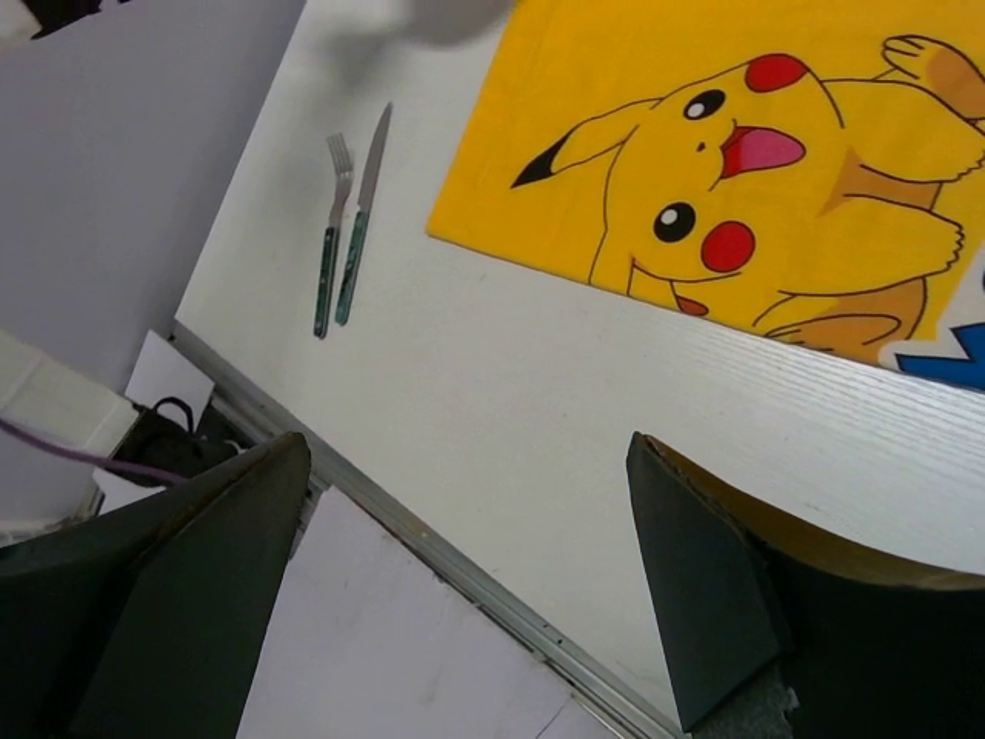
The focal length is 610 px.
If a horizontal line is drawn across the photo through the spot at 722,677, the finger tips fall above it.
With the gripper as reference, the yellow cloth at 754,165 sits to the right.
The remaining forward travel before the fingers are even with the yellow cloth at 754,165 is 27.8 cm.
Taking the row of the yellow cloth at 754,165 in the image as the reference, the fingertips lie below it.
